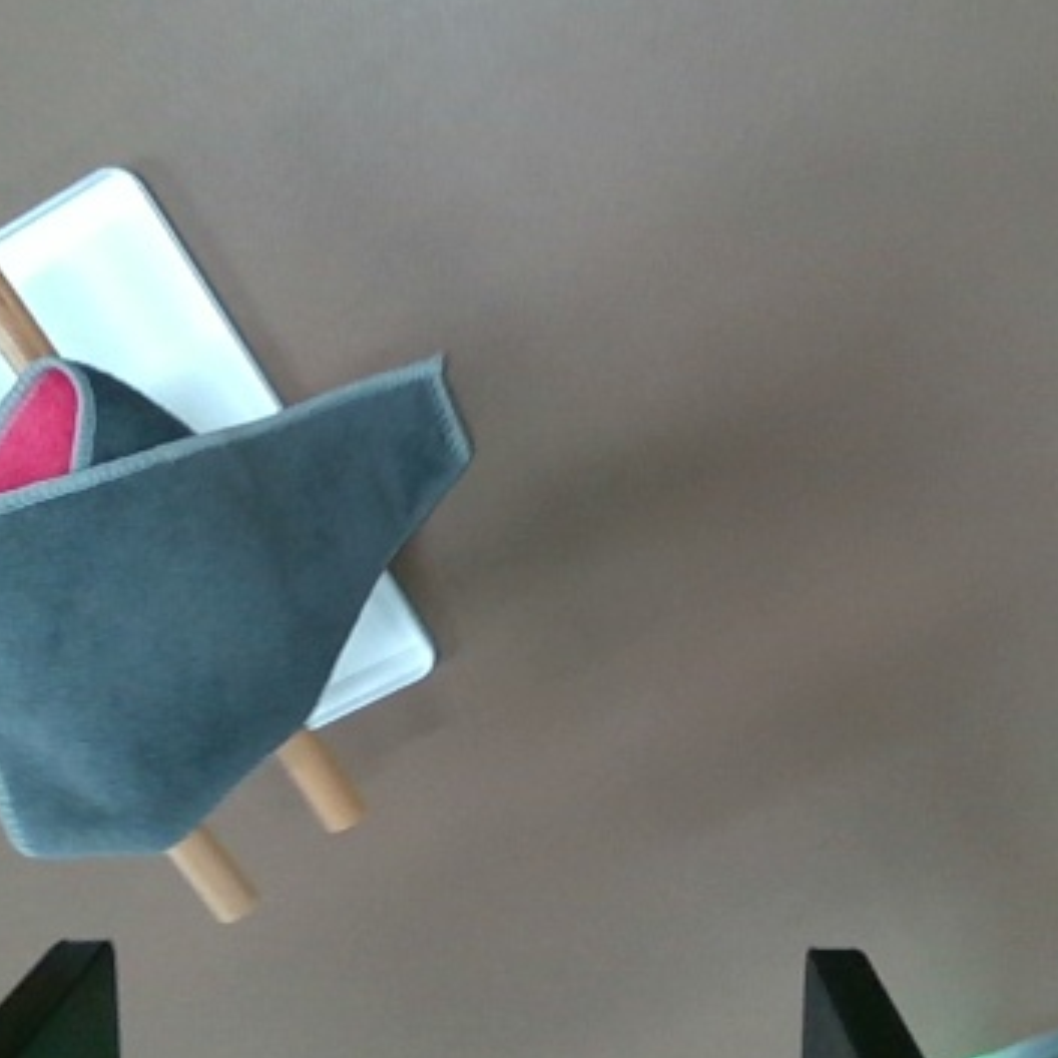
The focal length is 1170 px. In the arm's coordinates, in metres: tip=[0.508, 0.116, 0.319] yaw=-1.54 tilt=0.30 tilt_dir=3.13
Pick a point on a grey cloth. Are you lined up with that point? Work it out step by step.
Grey cloth: pixel (130, 623)
Spot straight below the gripper: (521, 371)
Error right in the image ≈ -0.121 m
Error up in the image ≈ -0.045 m
Image right, in the arm's axes = (cos(yaw), sin(yaw)) = (cos(-1.54), sin(-1.54)) = (0.031, -1.000)
Image up, in the arm's axes = (-sin(yaw), cos(yaw)) = (1.000, 0.031)
Move = error right · image right + error up · image up = -0.121 · (0.031, -1.000) + (-0.045) · (1.000, 0.031) = (-0.049, 0.120) m
New position = tip + move = (0.508, 0.116) + (-0.049, 0.120) = (0.459, 0.236) m
Length of the move = √((-0.049)² + 0.120²) = 0.130 m
Lined up (within 0.02 m)? 0.130 ≥ 0.02, so no
